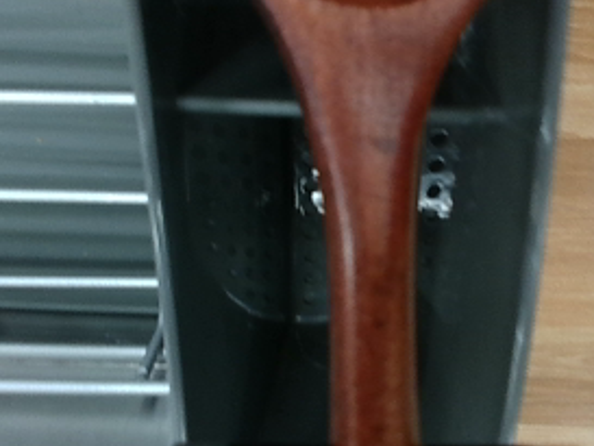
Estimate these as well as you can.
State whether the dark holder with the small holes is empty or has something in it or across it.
It isn't clear of objects, as a reddish-brown wooden utensil lies in or across it.
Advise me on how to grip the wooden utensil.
Close the gripper gently across the narrow part of its handle, keeping clear of the holder's walls.
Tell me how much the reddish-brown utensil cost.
I can't tell its price from a photo.
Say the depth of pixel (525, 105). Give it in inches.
about 3.5 inches
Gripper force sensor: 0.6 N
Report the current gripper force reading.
The gripper force sensor reads 0.6 N.
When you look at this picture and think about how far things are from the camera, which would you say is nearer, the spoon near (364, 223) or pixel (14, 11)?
the spoon near (364, 223)
